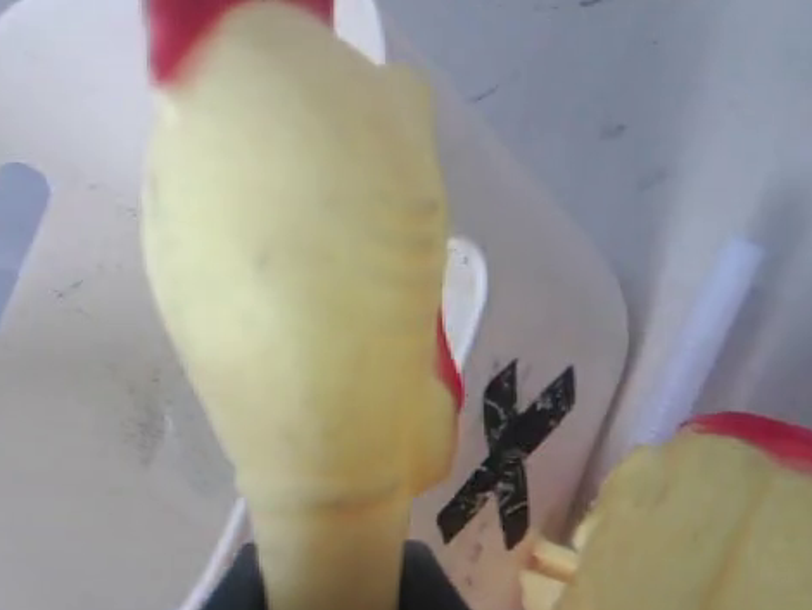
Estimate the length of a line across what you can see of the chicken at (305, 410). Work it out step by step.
True size ≈ 3.0 cm
Endpoints: (210, 418), (458, 399)
Size in the image = sqrt((458 - 210)^2 + (418 - 399)^2) = 249 px
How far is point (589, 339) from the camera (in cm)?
24.5
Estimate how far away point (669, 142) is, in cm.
28.4
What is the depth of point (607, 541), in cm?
18.6
